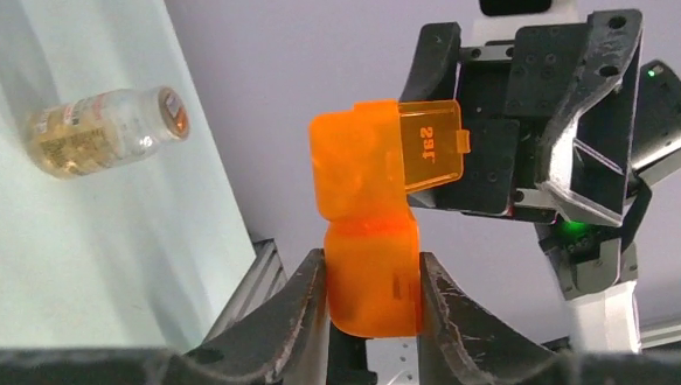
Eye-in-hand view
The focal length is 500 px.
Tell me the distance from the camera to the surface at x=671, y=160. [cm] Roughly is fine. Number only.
30
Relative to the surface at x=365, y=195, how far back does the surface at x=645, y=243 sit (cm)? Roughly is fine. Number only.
61
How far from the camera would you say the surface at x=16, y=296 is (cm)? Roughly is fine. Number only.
31
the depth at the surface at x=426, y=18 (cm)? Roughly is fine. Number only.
68
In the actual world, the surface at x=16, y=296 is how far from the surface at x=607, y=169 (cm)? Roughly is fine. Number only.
33
